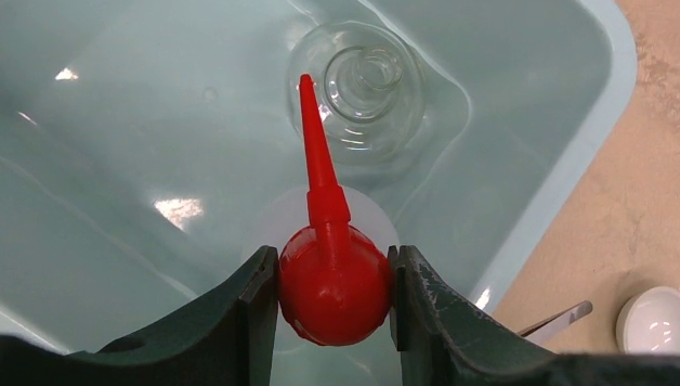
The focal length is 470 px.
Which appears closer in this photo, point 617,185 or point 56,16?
point 56,16

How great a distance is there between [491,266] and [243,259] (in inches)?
6.23

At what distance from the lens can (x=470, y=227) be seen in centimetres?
18.4

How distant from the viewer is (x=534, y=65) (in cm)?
20.0

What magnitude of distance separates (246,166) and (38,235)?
119 mm

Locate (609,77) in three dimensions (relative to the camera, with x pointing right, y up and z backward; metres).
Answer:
(0.100, 0.043, -0.164)

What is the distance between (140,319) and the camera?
0.180 meters

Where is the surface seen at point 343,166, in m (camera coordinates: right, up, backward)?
(0.003, 0.017, -0.288)

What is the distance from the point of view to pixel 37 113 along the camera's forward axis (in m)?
0.264

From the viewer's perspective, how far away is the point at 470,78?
252 mm

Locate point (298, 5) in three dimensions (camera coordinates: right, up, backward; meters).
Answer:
(-0.025, 0.115, -0.285)

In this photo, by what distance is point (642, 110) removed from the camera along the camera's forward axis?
0.334 m

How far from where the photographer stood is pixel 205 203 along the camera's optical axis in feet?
0.909

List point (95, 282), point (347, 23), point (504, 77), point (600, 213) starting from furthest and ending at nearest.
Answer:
point (600, 213), point (347, 23), point (504, 77), point (95, 282)

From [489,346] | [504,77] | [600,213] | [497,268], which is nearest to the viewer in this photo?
[489,346]

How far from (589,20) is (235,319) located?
16.2 centimetres

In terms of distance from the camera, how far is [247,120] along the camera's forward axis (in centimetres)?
28.1

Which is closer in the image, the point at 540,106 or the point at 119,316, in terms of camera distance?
the point at 119,316

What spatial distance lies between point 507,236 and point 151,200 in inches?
7.98

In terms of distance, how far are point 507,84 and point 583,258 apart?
6.58 inches

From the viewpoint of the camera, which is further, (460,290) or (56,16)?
(56,16)

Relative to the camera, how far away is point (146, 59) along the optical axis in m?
0.273

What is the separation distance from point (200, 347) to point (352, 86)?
175 millimetres
